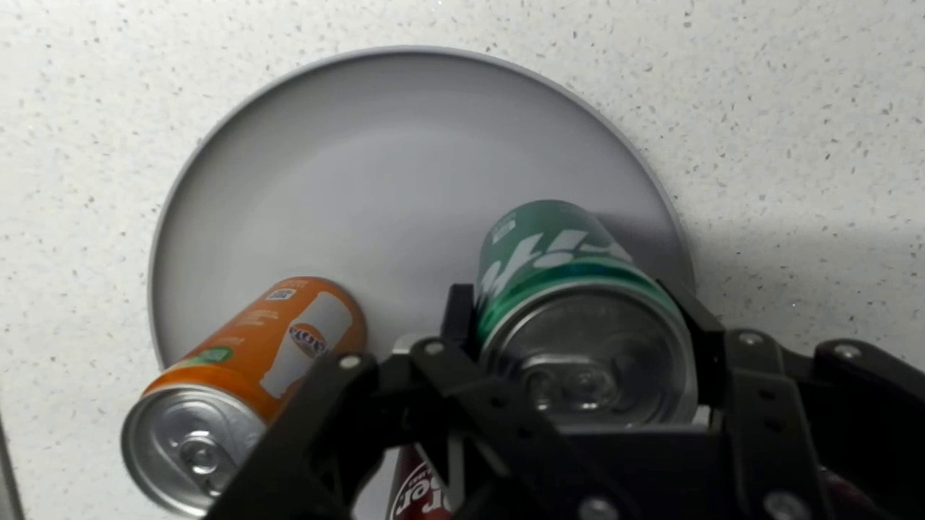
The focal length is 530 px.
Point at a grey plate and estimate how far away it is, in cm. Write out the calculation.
Pixel: (351, 181)
Edge pixels: (152, 251), (630, 146)
Apparent size = √((630 - 152)² + (251 - 146)²) = 489 px
Real size ≈ 22.5 cm
Depth = focal length × real size / apparent size = 530 × 22.5 / 489 = 24.4 cm
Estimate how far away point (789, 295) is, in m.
0.264
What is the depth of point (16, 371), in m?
0.289
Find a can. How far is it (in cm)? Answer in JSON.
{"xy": [204, 412], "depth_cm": 16.9}
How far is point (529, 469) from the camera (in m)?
0.076
